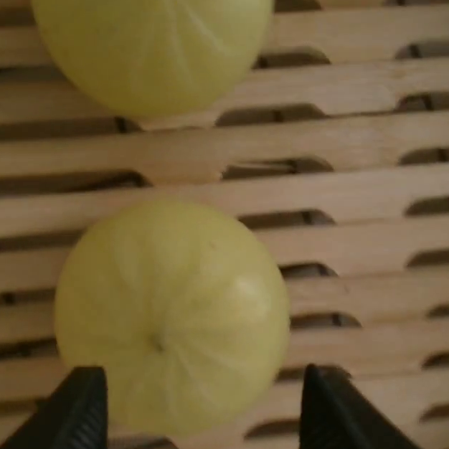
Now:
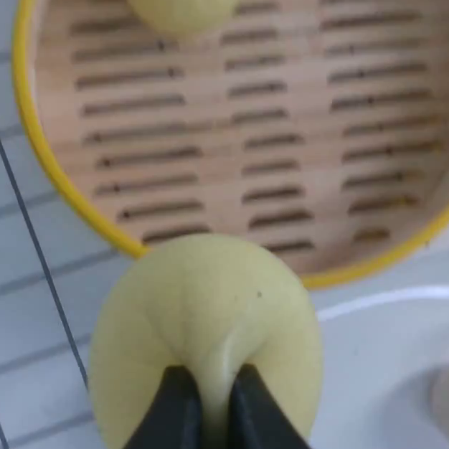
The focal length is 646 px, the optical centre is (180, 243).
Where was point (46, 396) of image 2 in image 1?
out of view
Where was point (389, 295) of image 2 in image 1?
out of view
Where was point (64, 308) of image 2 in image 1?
out of view
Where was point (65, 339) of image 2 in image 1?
out of view
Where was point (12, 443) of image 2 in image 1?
out of view
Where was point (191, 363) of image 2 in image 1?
moved
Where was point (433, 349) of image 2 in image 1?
out of view
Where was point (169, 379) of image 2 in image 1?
on the gripper
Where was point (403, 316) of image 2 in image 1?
out of view
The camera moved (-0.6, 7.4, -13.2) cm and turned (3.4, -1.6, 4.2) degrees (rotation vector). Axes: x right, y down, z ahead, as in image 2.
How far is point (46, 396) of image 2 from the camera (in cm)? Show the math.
Same point in image 1: out of view, so can't triangulate
Depth ~ 32.4 cm
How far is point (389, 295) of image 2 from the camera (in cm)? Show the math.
Same point in image 1: out of view, so can't triangulate
Depth ~ 33.1 cm
